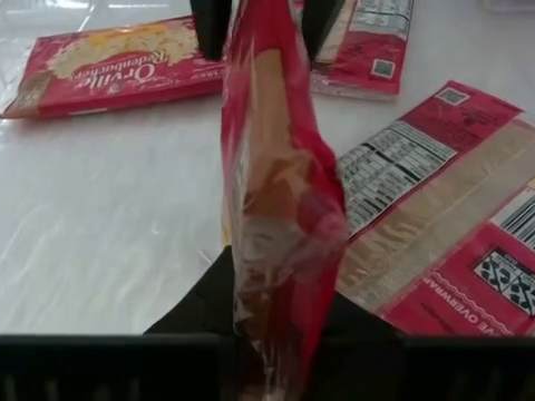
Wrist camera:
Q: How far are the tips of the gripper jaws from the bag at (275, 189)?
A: ~6cm
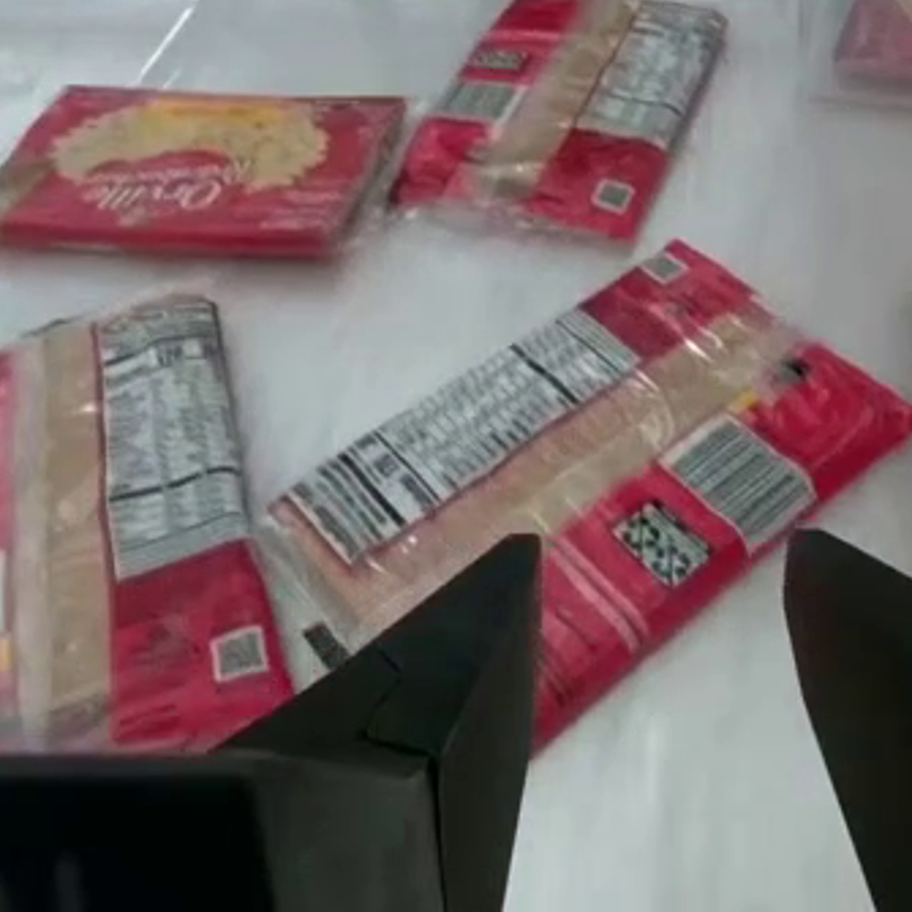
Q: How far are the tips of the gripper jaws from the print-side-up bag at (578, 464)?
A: ~14cm
